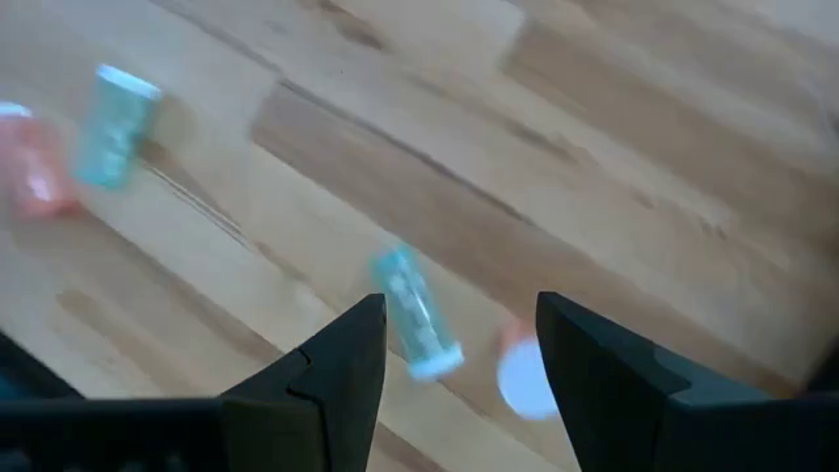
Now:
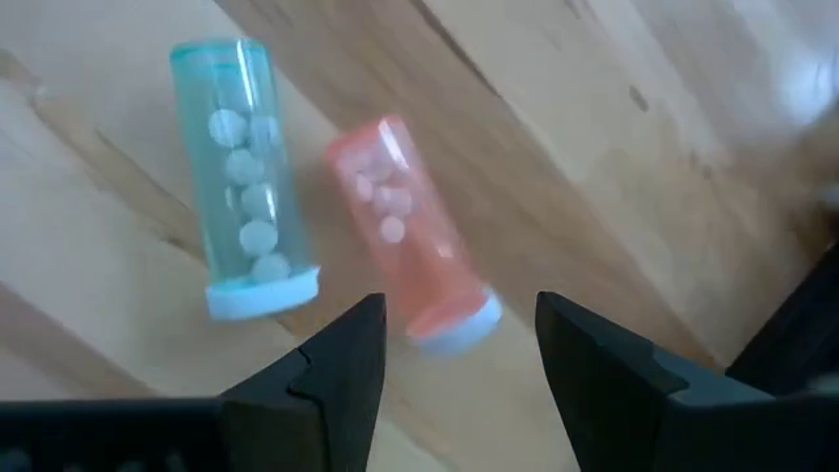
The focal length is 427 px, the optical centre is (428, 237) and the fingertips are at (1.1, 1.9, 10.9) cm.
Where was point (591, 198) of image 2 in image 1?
[624, 273]
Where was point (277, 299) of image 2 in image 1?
[438, 366]
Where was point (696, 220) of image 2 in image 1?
[725, 270]
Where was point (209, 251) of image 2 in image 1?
[406, 348]
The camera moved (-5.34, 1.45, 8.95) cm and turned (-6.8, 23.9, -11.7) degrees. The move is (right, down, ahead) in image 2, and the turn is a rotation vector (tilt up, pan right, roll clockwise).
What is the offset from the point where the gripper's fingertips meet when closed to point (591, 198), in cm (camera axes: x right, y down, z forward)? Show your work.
Match in image 1: (624, 273)
Lens distortion: small
Without the rotation = (624, 273) rotated by (6.8, -23.9, 11.7) degrees = (429, 239)
Disparity in x = 429 − 591 = -162 px
Pixels from centre = 429 − 428 = 1 px
Depth = (focal length × move right − pixels from centre × move ahead) ÷ disparity = (427 × (-5.34) − 1 × 8.95) ÷ (-162) = (-2280.18 − 8.95) ÷ (-162) = -2289.13 ÷ (-162) = 14.1 cm
Right of the camera = (x − centre x) × depth ÷ focal length = (591 − 428) × 14.1 ÷ 427 = 5.4 cm
Down from the camera = (y − centre y) × depth ÷ focal length = (198 − 237) × 14.1 ÷ 427 = -1.3 cm
Offset = (right, down, depth) − fingertips = (5.4, -1.3, 14.1) − (1.1, 1.9, 10.9) = (4.3, -3.2, 3.2) cm
If I closed now, would that point be between the fingertips? no
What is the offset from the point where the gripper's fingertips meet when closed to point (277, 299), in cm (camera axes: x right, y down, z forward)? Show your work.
Match in image 1: (438, 366)
Lens distortion: small
Without the rotation = (438, 366) rotated by (6.8, -23.9, 11.7) degrees = (230, 302)
Disparity in x = 230 − 277 = -47 px
Pixels from centre = 230 − 428 = -198 px
Depth = (focal length × move right − pixels from centre × move ahead) ÷ disparity = (427 × (-5.34) − (-198) × 8.95) ÷ (-47) = (-2280.18 − (-1772.1)) ÷ (-47) = -508.08 ÷ (-47) = 10.8 cm
Right of the camera = (x − centre x) × depth ÷ focal length = (277 − 428) × 10.8 ÷ 427 = -3.8 cm
Down from the camera = (y − centre y) × depth ÷ focal length = (299 − 237) × 10.8 ÷ 427 = 1.6 cm
Offset = (right, down, depth) − fingertips = (-3.8, 1.6, 10.8) − (1.1, 1.9, 10.9) = (-4.9, -0.3, -0.1) cm
If I closed now, would that point be between the fingertips? maybe
